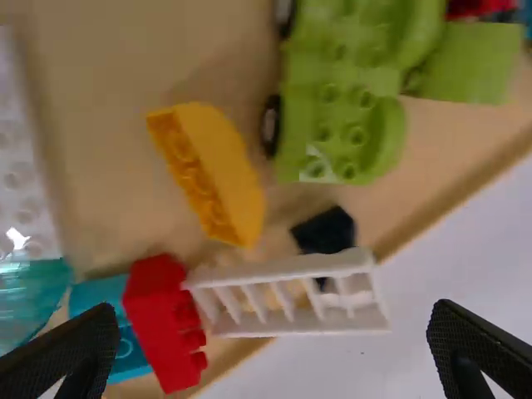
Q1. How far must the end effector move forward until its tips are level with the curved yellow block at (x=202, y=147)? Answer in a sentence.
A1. Along the tool axis, the curved yellow block at (x=202, y=147) sits beyond the tool tip by 62 mm.

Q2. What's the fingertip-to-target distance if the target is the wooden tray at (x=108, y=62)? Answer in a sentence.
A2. The separation between the fingertips and the wooden tray at (x=108, y=62) measures 127 mm.

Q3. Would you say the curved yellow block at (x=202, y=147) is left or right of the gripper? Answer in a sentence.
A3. Aligning the TCP with the curved yellow block at (x=202, y=147) requires a shift to the left.

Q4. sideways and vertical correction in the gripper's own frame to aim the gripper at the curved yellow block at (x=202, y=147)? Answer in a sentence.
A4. To center the curved yellow block at (x=202, y=147) on the tool axis, the gripper moves 30 mm to the left and 34 mm up.

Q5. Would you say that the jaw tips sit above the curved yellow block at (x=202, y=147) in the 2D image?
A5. No.

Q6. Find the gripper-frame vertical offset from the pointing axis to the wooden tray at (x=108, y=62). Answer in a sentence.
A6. The gripper's vertical error to the wooden tray at (x=108, y=62), expressed in its own frame, is 66 mm up.

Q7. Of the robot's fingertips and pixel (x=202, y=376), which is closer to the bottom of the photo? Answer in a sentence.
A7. Pixel (x=202, y=376) is closer to the bottom edge than the robot's fingertips.

